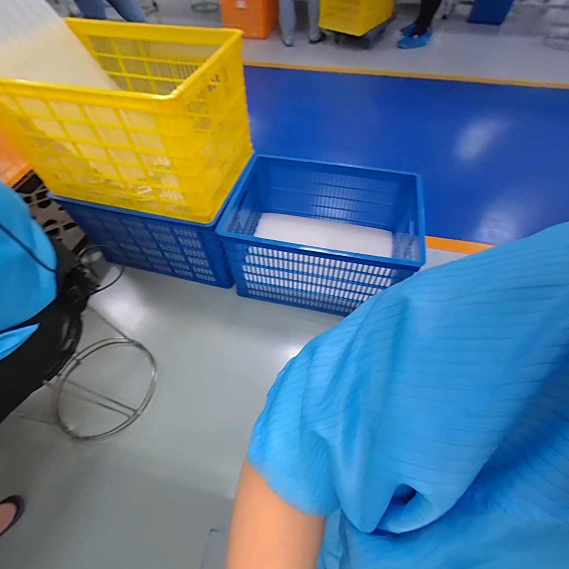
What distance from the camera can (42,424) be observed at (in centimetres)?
97.3

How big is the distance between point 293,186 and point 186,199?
556 mm

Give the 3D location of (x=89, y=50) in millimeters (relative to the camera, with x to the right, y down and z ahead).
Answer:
(-704, -846, 1062)

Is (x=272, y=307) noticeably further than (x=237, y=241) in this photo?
Yes

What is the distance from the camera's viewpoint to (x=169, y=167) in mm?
833

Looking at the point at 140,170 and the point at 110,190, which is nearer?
the point at 140,170

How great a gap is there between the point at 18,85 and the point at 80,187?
0.31 meters

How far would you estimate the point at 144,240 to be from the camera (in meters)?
1.19

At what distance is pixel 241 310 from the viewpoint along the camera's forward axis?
48.58 inches

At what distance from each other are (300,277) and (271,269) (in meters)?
0.11

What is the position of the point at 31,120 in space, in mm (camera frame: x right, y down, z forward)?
(-733, -476, 853)

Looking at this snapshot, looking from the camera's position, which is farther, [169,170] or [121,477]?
[121,477]

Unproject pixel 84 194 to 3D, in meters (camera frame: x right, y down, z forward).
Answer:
(-0.718, -0.323, 1.056)

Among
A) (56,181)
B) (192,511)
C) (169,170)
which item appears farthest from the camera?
(56,181)

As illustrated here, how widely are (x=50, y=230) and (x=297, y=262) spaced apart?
120.7cm

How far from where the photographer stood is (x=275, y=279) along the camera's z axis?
1.14 meters

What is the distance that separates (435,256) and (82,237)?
169.2 centimetres

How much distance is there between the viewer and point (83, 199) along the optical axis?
107.1cm

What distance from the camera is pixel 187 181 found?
2.860 feet

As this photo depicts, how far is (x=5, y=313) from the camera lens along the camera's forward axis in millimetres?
505

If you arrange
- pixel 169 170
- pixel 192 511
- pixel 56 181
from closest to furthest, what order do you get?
pixel 169 170 < pixel 192 511 < pixel 56 181

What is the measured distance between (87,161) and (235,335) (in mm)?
774

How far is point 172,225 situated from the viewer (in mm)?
1055
